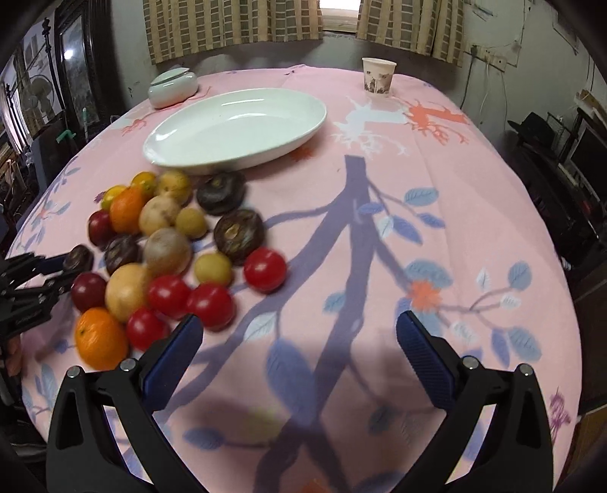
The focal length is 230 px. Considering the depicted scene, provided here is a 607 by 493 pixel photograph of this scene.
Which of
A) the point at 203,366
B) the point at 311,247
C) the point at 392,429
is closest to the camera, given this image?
the point at 392,429

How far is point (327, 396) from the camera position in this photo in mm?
115

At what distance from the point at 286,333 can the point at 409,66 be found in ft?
3.962

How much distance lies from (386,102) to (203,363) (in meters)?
0.486

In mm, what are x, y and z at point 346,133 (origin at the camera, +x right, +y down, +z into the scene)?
(63, -157, 290)

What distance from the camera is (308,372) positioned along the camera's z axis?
4.91 inches

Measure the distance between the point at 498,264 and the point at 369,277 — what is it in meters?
0.130

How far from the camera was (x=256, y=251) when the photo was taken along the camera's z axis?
0.154 m

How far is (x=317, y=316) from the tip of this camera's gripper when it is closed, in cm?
2.2

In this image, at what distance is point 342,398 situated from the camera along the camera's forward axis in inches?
4.46

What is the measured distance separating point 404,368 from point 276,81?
1.929 ft

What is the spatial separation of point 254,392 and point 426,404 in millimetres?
106

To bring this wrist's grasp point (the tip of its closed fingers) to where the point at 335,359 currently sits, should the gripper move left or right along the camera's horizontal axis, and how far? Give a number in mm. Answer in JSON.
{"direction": "right", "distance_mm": 20}

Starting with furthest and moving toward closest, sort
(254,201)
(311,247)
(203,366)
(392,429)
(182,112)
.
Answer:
(182,112)
(254,201)
(311,247)
(203,366)
(392,429)

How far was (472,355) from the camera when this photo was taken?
4.57 inches

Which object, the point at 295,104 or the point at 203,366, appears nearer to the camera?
the point at 203,366

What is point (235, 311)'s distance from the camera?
0.151 metres

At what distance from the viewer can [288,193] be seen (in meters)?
0.218

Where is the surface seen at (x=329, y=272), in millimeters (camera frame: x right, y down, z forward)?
(21, 18, 167)

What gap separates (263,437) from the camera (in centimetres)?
10.0

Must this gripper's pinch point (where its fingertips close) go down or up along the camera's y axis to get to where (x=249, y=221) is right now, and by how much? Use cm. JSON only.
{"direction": "up", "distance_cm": 5.6}

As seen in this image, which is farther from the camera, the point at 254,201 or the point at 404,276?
the point at 254,201

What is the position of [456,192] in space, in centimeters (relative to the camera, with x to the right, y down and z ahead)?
(17.2, -6.2, 21.2)

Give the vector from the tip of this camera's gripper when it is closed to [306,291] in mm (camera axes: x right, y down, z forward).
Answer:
(3, -6, 29)

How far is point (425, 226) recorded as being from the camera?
189 millimetres

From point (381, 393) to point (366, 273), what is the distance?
8.6cm

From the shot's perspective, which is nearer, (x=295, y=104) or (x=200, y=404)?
(x=200, y=404)
